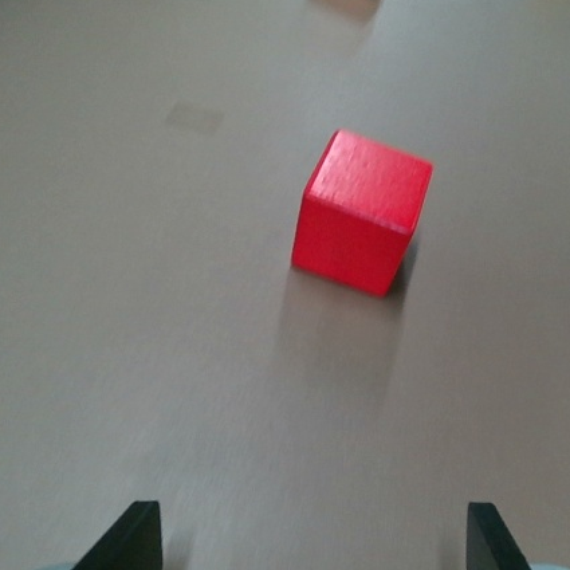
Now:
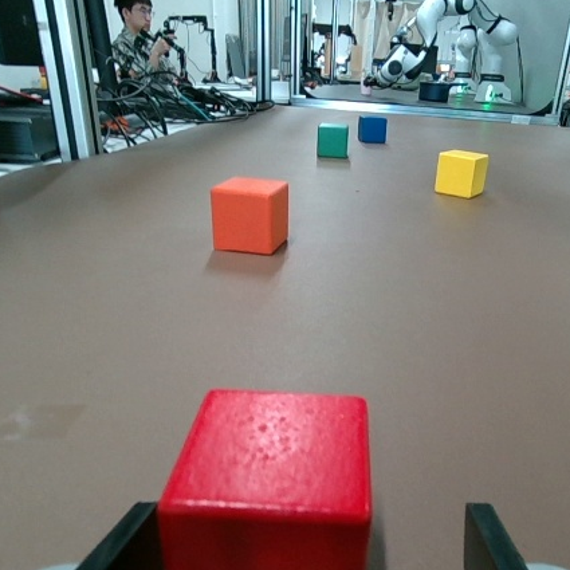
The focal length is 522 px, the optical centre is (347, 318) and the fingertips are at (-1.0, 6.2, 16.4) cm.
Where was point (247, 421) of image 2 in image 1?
[356, 157]
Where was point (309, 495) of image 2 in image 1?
[383, 210]
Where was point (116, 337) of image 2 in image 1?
[238, 56]
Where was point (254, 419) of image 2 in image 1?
[360, 156]
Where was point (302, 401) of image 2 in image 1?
[392, 154]
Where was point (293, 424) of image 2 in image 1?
[383, 167]
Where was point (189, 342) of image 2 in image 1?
[295, 75]
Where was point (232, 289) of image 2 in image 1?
[331, 27]
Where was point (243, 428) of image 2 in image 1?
[353, 161]
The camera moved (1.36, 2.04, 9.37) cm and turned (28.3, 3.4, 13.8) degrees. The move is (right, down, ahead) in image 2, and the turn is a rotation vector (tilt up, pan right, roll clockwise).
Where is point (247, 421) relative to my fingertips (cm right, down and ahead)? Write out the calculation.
Match in image 1: (356, 157)
Lens distortion: small
Corrected for the turn = (356, 157) rotated by (-28.3, -3.4, -13.8) degrees = (318, 425)
Disparity in x = 318 − 247 = 71 px
Pixels from centre = 318 − 347 = -29 px
Depth = (focal length × move right − pixels from centre × move ahead) ÷ disparity = (522 × 1.36 − (-29) × 9.37) ÷ 71 = (709.92 − (-271.73)) ÷ 71 = 981.65 ÷ 71 = 13.8 cm
Right of the camera = (x − centre x) × depth ÷ focal length = (247 − 347) × 13.8 ÷ 522 = -2.6 cm
Down from the camera = (y − centre y) × depth ÷ focal length = (421 − 318) × 13.8 ÷ 522 = 2.7 cm
Offset = (right, down, depth) − fingertips = (-2.6, 2.7, 13.8) − (-1.0, 6.2, 16.4) = (-1.6, -3.5, -2.6) cm
Is that point where the fingertips would close? no
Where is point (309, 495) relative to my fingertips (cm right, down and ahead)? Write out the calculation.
Match in image 1: (383, 210)
Lens distortion: small
Corrected for the turn = (383, 210) rotated by (-28.3, -3.4, -13.8) degrees = (357, 469)
Disparity in x = 357 − 309 = 48 px
Pixels from centre = 357 − 347 = 10 px
Depth = (focal length × move right − pixels from centre × move ahead) ÷ disparity = (522 × 1.36 − 10 × 9.37) ÷ 48 = (709.92 − 93.7) ÷ 48 = 616.22 ÷ 48 = 12.8 cm
Right of the camera = (x − centre x) × depth ÷ focal length = (309 − 347) × 12.8 ÷ 522 = -0.9 cm
Down from the camera = (y − centre y) × depth ÷ focal length = (495 − 318) × 12.8 ÷ 522 = 4.3 cm
Offset = (right, down, depth) − fingertips = (-0.9, 4.3, 12.8) − (-1.0, 6.2, 16.4) = (0.1, -1.9, -3.6) cm
Is that point where the fingertips would close? no
